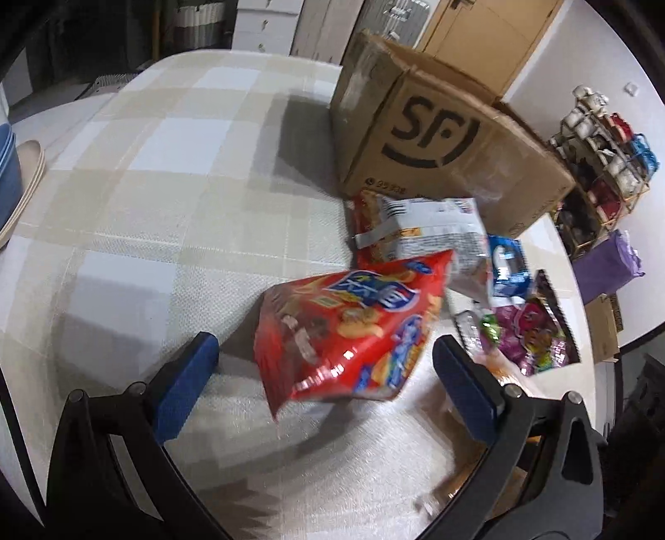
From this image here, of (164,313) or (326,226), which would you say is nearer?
(164,313)

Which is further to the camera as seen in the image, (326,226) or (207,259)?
(326,226)

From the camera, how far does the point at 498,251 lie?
0.20m

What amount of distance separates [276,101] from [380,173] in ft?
0.65

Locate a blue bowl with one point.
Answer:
(11,174)

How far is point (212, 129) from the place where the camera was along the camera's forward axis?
212mm

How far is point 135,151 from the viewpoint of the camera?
0.17m

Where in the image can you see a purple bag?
(615,261)

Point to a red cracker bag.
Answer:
(349,328)

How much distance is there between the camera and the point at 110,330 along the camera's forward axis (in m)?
0.11

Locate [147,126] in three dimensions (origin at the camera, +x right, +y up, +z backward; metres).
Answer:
(-0.201, 0.156, -0.192)

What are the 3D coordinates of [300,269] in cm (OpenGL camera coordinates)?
(-2.1, 0.0, -16.8)

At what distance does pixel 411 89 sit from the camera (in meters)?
0.12

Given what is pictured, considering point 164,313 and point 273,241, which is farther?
point 273,241

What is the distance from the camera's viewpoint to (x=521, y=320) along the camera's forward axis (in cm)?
16.4

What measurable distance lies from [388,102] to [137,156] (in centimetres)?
22.2

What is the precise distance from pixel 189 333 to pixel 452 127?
0.21m

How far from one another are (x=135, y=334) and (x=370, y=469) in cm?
15.9

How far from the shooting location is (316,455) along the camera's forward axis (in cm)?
11.4

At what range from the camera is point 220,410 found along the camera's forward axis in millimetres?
112

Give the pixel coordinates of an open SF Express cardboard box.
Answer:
[437,137]
